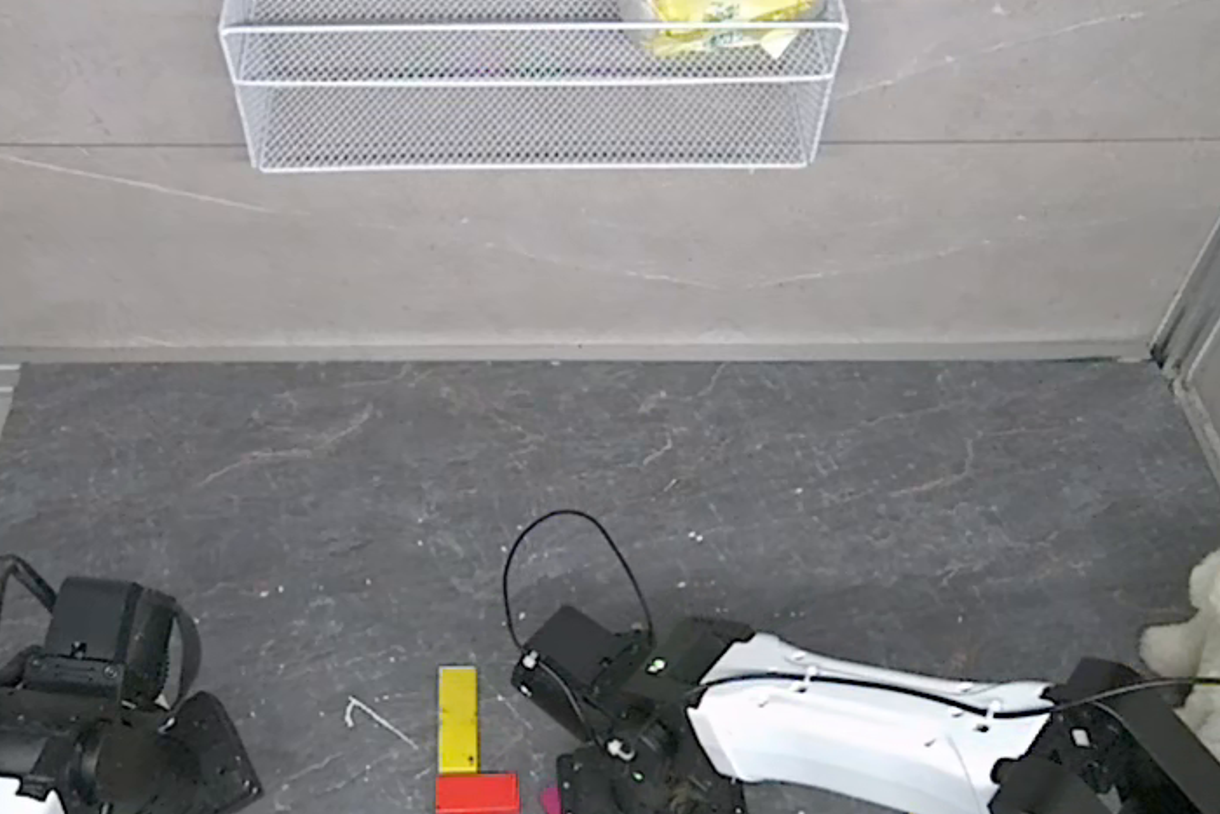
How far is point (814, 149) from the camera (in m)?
0.952
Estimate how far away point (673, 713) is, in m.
0.653
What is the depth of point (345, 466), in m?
1.154
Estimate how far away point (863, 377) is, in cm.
121.7
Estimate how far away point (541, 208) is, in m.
1.143
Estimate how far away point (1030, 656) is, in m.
1.023
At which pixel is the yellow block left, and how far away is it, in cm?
(459, 685), 98.7 cm
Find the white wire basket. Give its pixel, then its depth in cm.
(621, 61), 90.8 cm
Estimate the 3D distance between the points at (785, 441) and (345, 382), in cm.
41.7
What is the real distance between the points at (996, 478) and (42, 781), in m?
0.888
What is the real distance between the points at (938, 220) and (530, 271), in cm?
37.3
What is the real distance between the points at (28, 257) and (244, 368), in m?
0.222
